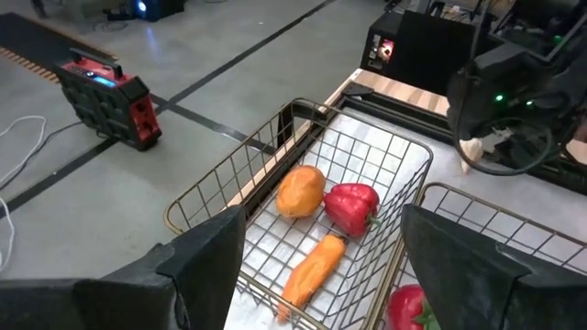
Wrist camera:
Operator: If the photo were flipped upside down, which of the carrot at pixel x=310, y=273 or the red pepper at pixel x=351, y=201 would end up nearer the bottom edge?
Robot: the red pepper
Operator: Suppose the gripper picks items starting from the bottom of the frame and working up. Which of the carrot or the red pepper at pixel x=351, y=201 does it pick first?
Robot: the carrot
